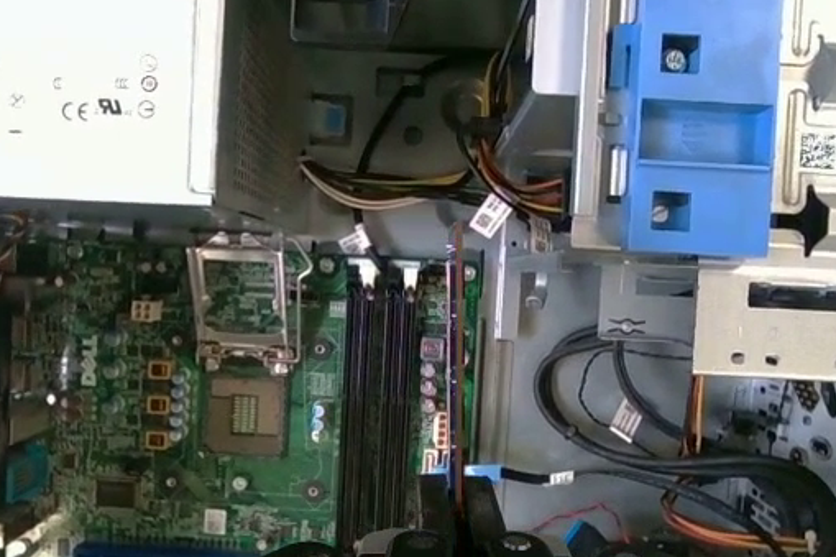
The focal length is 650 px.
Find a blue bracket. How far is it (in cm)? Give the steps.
Pixel: (695, 58)
Edge pixels: (611, 101), (775, 110)
Size in the image = √((775 − 611)² + (110 − 101)²) = 164 px
Physical size ≈ 4.4 cm
Distance from the camera = focal length × physical size / size in the image = 650 × 4.4 / 164 = 17.4 cm
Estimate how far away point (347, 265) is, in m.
0.334
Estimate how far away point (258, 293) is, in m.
0.335
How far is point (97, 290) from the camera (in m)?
0.337
